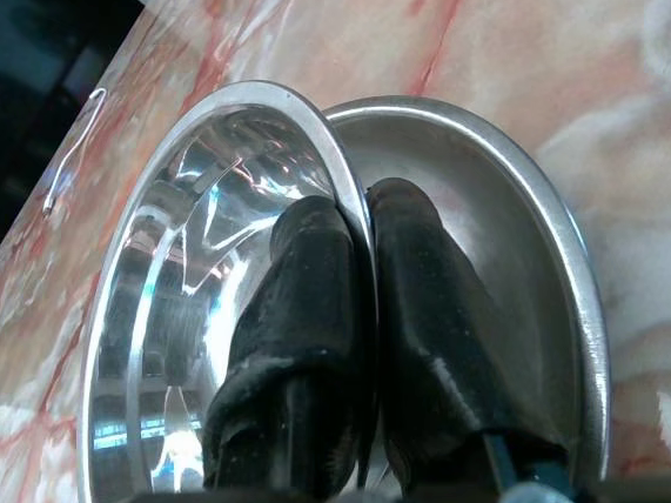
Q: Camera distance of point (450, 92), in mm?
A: It's 191 millimetres away.
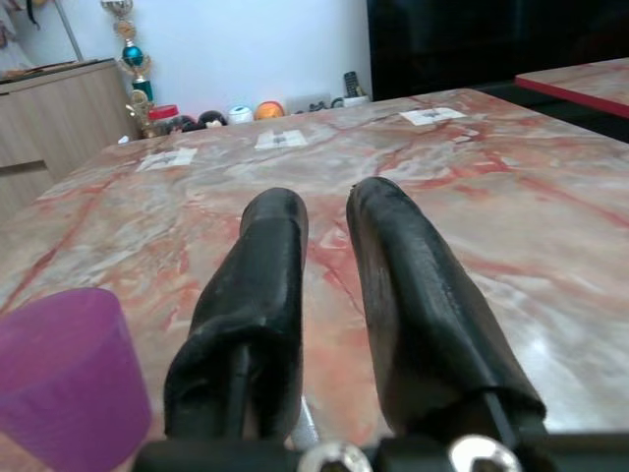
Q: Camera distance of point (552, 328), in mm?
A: It's 246 millimetres away.
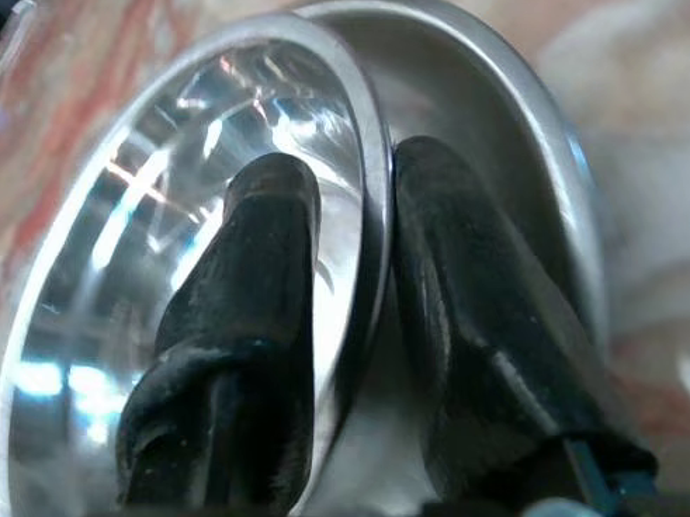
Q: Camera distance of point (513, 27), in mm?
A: It's 152 millimetres away.
